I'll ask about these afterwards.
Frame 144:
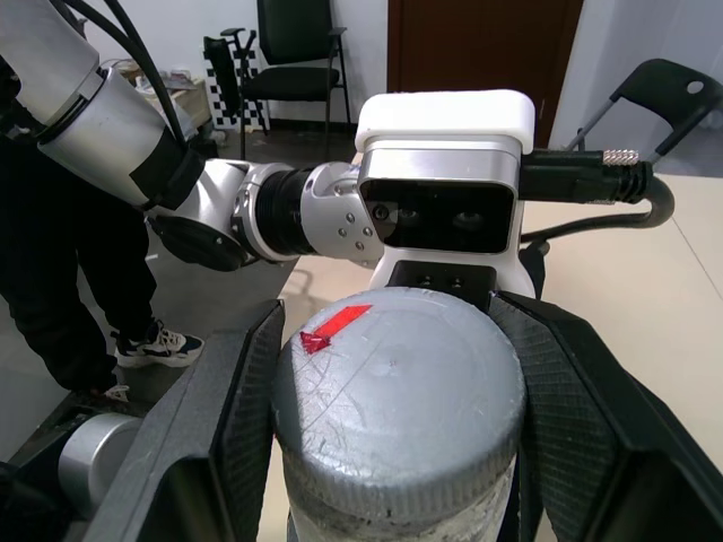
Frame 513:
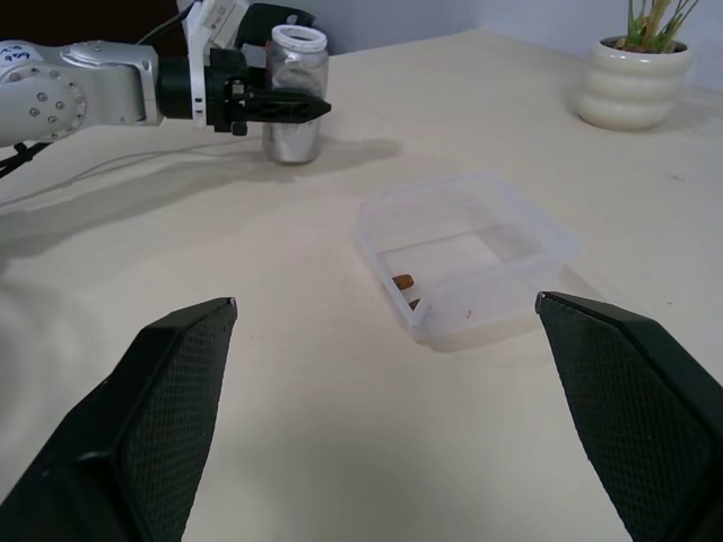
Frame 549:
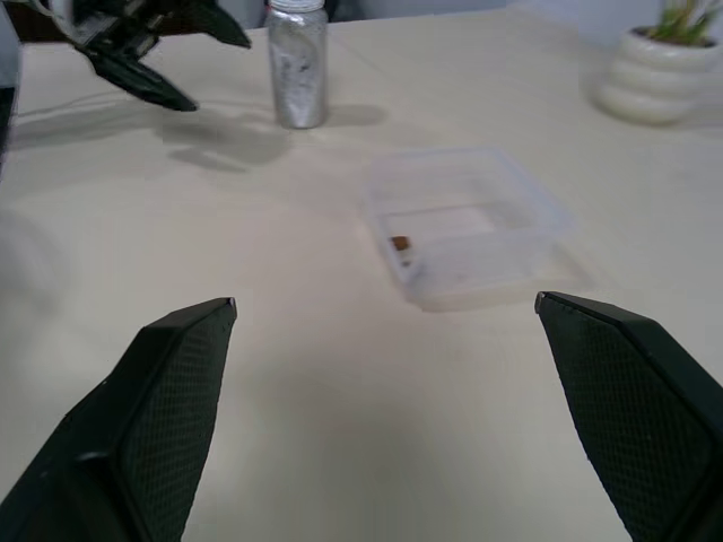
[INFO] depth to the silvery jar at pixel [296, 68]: 40.7 centimetres
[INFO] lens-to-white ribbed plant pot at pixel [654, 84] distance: 48.1 centimetres
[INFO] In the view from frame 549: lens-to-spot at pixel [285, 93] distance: 42.4 centimetres
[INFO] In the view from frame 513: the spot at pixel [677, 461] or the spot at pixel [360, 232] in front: the spot at pixel [677, 461]
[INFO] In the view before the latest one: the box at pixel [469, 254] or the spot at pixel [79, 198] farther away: the spot at pixel [79, 198]
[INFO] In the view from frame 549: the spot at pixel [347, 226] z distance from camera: 34.3 centimetres
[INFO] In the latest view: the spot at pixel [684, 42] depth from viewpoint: 49.3 centimetres
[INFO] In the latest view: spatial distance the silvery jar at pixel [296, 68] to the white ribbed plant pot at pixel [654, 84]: 38.8 centimetres
